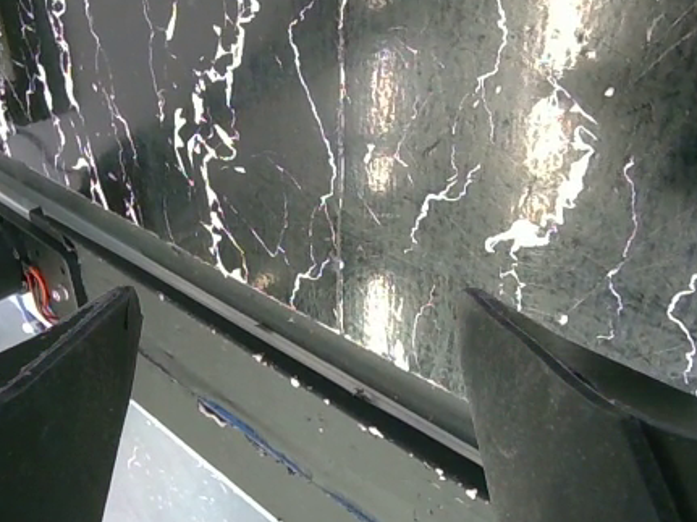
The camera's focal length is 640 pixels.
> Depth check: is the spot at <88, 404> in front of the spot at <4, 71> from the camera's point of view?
yes
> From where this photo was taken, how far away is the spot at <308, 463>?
34.1 cm
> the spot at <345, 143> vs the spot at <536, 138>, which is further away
the spot at <345, 143>
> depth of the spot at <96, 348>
11.5 cm
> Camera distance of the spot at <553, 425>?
9.7 cm
